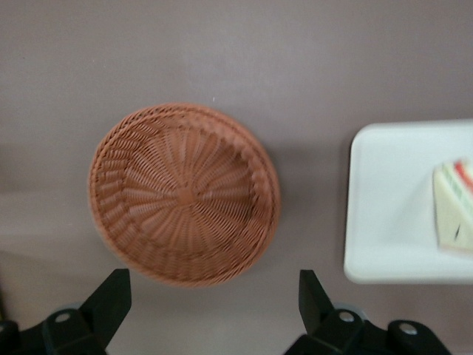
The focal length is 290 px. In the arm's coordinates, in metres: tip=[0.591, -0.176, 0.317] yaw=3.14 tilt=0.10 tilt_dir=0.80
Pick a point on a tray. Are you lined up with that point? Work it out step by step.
Tray: pixel (387, 207)
Where the gripper would land: (242, 169)
Offset right in the image ≈ 0.237 m
Offset up in the image ≈ -0.066 m
Image right, in the arm's axes = (cos(yaw), sin(yaw)) = (cos(3.14), sin(3.14)) = (-1.000, 0.002)
Image up, in the arm's axes = (-sin(yaw), cos(yaw)) = (-0.002, -1.000)
Move = offset right · image right + offset up · image up = 0.237 · (-1.000, 0.002) + (-0.066) · (-0.002, -1.000) = (-0.237, 0.066) m
Target = tip + move = (0.591, -0.176) + (-0.237, 0.066) = (0.354, -0.110) m
Distance to move = √((-0.237)² + 0.066²) = 0.246 m
Lined up (within 0.02 m)? 0.246 ≥ 0.02, so no
